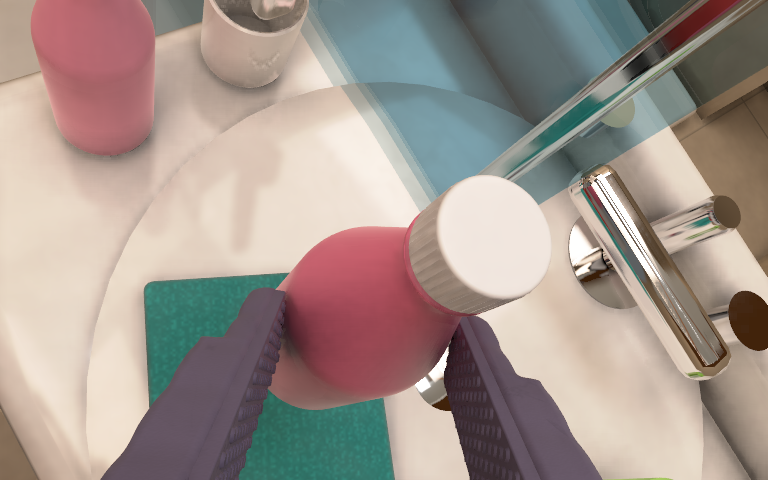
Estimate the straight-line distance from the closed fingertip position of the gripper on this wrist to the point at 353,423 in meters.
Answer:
0.230

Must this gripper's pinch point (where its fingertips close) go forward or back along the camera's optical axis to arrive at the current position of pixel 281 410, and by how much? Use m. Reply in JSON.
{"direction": "forward", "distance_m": 0.198}

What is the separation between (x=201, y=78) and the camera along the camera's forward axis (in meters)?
0.481

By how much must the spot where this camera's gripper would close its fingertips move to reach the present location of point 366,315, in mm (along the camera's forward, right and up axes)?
(-38, 1, 11)

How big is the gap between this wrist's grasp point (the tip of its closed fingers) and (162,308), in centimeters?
23.4

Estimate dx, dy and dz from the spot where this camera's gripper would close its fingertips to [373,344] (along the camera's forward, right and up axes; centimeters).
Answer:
(-3.4, 0.3, 0.3)

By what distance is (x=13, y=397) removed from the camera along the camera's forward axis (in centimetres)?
38.6

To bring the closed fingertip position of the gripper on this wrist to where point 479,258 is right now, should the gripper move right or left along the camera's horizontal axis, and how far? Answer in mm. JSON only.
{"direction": "right", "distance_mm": 25}

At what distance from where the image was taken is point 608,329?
0.522 metres

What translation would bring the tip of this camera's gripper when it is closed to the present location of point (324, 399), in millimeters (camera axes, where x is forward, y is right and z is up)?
(15, -15, -24)

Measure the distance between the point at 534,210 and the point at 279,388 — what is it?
0.143m

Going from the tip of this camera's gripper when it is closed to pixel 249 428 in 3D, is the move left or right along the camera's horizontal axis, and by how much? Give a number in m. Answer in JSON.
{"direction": "left", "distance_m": 0.025}

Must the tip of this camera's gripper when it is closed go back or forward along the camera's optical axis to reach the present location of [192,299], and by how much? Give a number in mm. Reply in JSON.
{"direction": "forward", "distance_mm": 200}

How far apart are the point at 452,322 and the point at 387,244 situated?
1.05 inches

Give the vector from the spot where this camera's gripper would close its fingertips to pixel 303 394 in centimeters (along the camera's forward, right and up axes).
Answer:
(2.2, -2.3, -2.4)

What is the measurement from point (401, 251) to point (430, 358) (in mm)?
43

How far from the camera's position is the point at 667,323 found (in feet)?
1.263

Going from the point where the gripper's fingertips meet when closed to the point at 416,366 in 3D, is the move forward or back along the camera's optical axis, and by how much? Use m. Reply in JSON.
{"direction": "back", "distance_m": 0.022}

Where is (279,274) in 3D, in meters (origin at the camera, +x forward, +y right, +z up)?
(0.431, -0.071, -0.023)

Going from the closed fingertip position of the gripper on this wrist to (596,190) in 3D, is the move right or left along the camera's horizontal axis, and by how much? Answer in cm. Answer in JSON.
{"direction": "right", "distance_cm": 13.6}
